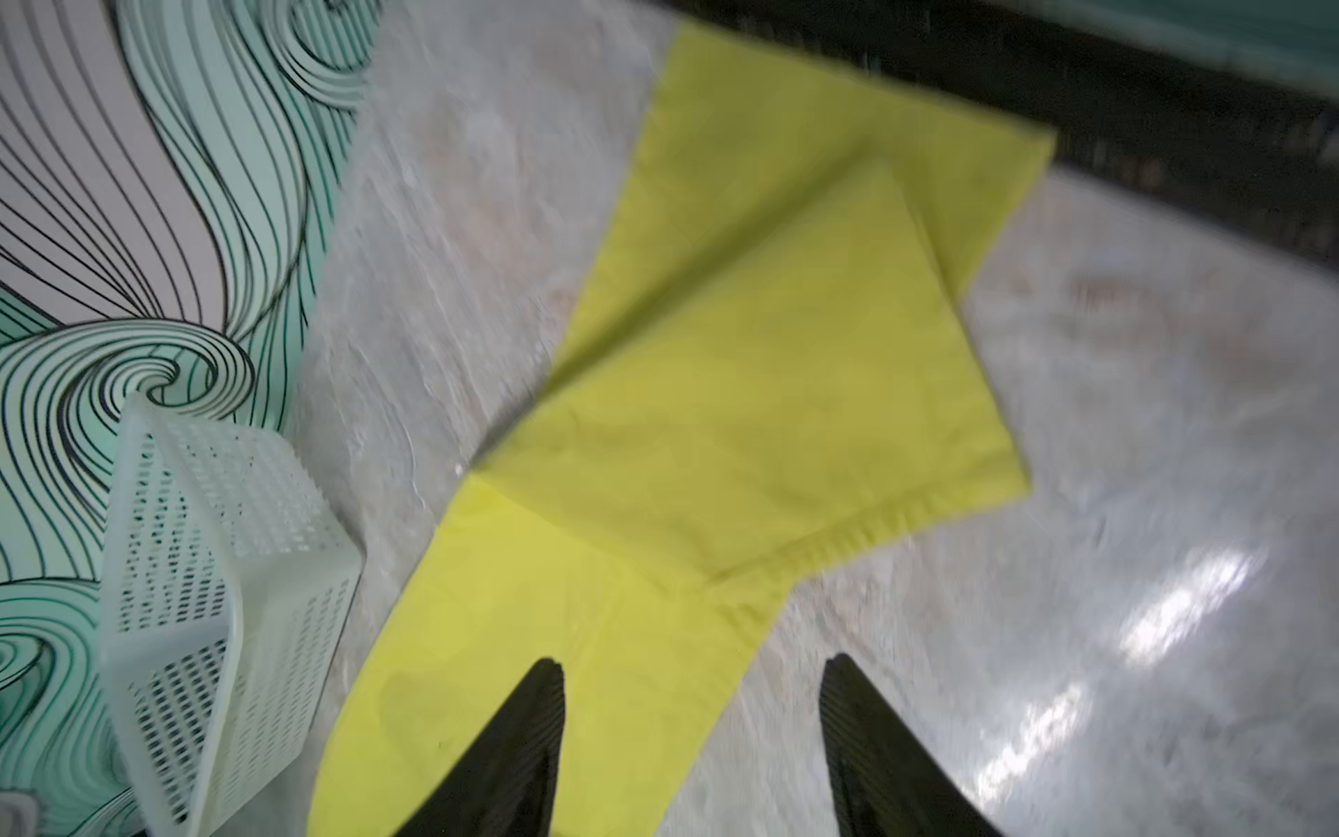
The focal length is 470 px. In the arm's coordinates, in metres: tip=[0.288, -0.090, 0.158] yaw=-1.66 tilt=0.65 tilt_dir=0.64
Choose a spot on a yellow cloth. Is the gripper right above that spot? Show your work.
Yellow cloth: pixel (761, 363)
Spot straight below the gripper: (824, 527)
Error right in the picture ≈ -0.030 m
Error up in the picture ≈ 0.077 m
Picture right, in the arm's axes = (cos(yaw), sin(yaw)) = (cos(-1.66), sin(-1.66)) = (-0.089, -0.996)
Picture up, in the arm's axes = (-sin(yaw), cos(yaw)) = (0.996, -0.089)
Move = error right · picture right + error up · picture up = -0.030 · (-0.089, -0.996) + 0.077 · (0.996, -0.089) = (0.079, 0.023) m
Goal = tip + move = (0.288, -0.090) + (0.079, 0.023) = (0.367, -0.067) m
Length of the move = √(0.079² + 0.023²) = 0.082 m
Lined up (within 0.02 m)? 0.082 ≥ 0.02, so no
